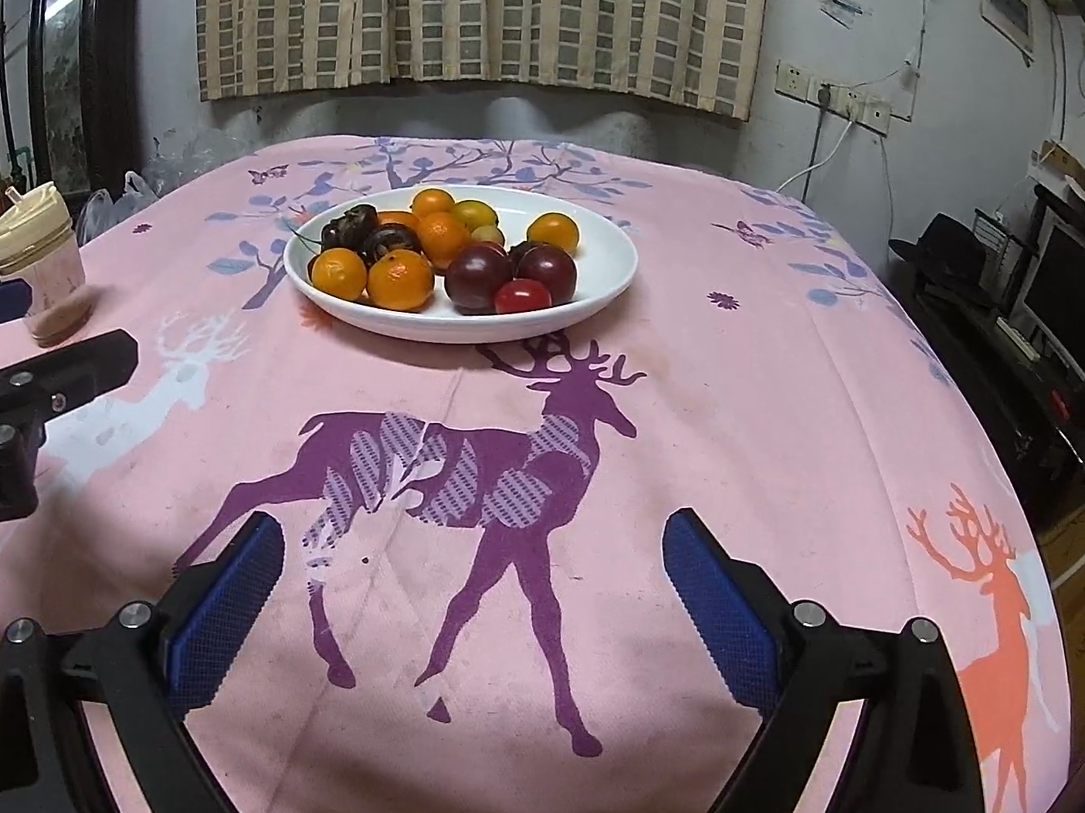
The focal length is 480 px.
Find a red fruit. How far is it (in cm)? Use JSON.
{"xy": [517, 296], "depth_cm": 26.5}
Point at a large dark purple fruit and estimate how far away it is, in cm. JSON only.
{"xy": [547, 265], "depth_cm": 28.3}
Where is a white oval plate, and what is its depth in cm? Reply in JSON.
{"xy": [607, 258], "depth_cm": 34.4}
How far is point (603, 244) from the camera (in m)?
0.356
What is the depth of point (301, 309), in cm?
30.8
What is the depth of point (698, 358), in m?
0.273
